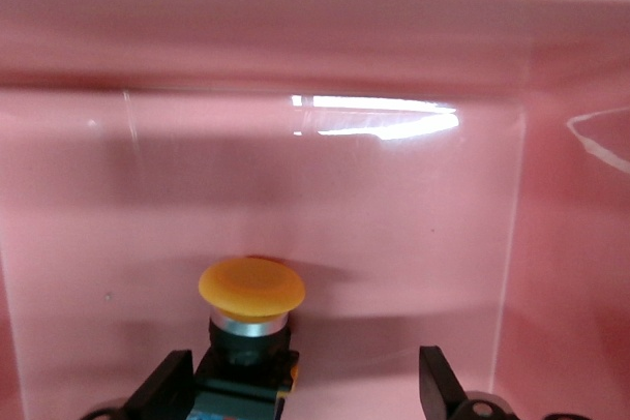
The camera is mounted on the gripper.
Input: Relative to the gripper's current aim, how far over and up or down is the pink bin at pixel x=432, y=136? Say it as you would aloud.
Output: Right by five centimetres, up by nine centimetres.
